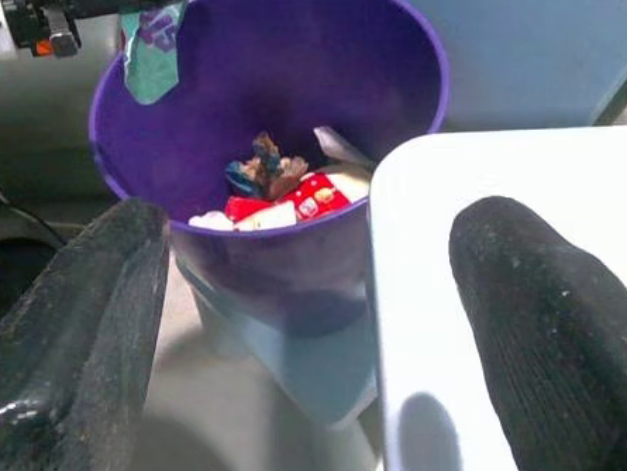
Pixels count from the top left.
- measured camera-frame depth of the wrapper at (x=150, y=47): 351mm
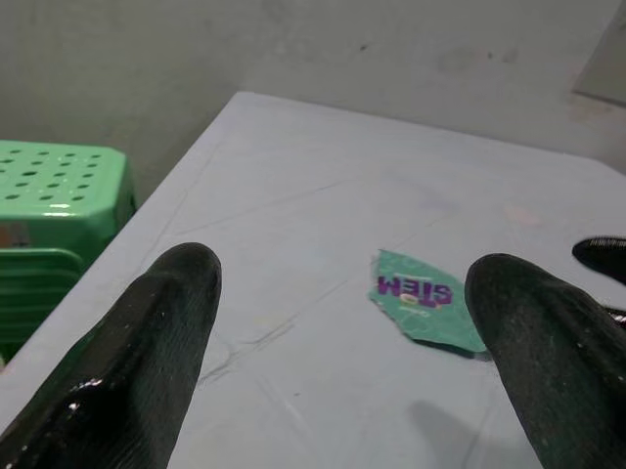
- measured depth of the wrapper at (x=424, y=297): 275mm
